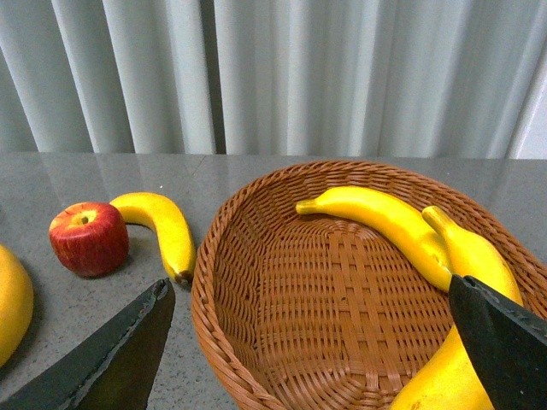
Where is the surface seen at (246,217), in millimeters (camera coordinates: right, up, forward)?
(-28, -8, 350)

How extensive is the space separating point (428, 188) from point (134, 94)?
484 mm

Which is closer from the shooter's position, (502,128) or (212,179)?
(212,179)

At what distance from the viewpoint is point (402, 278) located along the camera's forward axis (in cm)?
31.5

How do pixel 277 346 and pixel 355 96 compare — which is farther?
pixel 355 96

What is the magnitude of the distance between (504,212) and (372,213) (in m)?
0.209

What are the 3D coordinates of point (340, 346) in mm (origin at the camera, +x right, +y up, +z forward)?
(49, -102, 252)

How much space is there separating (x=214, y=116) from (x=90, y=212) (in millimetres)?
340

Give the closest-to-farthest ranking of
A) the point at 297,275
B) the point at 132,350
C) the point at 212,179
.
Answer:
the point at 132,350
the point at 297,275
the point at 212,179

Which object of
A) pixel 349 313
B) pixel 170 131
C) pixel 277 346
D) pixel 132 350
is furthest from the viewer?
pixel 170 131

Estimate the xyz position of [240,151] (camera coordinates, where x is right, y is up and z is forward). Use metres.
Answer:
(-0.063, 0.109, 0.642)

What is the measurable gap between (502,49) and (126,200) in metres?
0.608

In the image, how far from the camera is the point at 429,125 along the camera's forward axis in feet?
1.976

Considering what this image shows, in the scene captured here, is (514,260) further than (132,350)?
Yes

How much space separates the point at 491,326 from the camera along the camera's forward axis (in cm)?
8.3

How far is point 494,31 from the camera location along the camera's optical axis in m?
0.530

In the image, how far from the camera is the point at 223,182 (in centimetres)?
52.8

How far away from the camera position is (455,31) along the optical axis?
52.1 cm

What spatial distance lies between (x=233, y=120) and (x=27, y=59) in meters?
0.351

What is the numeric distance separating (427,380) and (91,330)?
253mm

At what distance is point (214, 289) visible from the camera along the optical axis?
24.2 centimetres

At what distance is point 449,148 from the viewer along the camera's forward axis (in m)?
0.627

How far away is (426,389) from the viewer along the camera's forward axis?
184 mm
